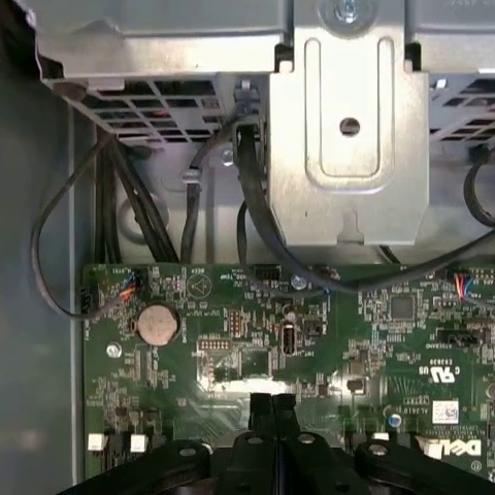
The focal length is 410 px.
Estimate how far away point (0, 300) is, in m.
0.146
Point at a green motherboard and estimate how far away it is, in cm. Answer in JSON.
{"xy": [406, 358], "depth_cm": 20.5}
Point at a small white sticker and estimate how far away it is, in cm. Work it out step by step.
Location: (444, 409)
Opposite edges: (432, 412), (458, 412)
Size in the image = 458 - 432 = 26 px
Actual size: about 1.3 cm
Depth = focal length * actual size / size in the image = 410 * 1.3 / 26 = 20.5 cm
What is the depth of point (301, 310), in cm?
20.6
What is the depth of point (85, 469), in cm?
20.9
